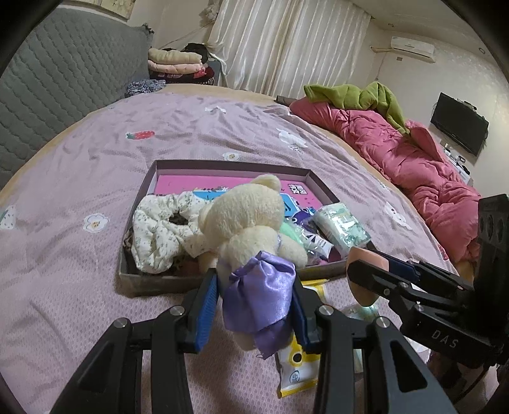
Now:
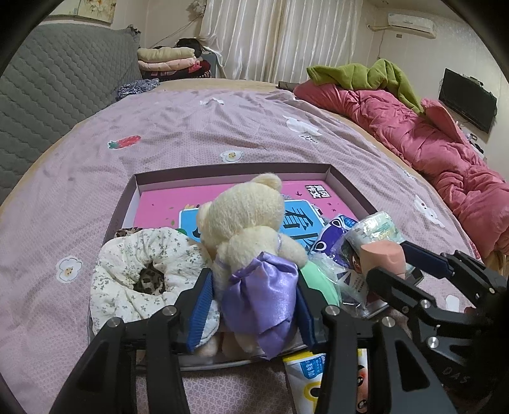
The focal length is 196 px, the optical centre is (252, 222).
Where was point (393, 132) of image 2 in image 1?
[376, 150]
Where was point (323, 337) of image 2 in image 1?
on the gripper
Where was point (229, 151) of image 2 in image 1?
[229, 153]
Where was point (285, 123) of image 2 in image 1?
[277, 135]
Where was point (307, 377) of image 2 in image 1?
hidden
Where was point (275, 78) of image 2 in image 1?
[275, 91]
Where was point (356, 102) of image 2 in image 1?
[346, 120]
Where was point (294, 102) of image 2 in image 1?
[288, 117]
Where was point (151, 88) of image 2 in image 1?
[159, 89]
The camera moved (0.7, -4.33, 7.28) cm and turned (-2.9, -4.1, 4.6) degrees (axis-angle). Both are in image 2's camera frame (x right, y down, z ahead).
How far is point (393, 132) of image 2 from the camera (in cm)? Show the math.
In image 1: (376, 150)
Lens distortion: too large to triangulate
Depth by eye ≈ 57.5 cm
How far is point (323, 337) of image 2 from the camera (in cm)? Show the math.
In image 1: it moves with the camera, so can't triangulate
Depth by eye ≈ 6.5 cm
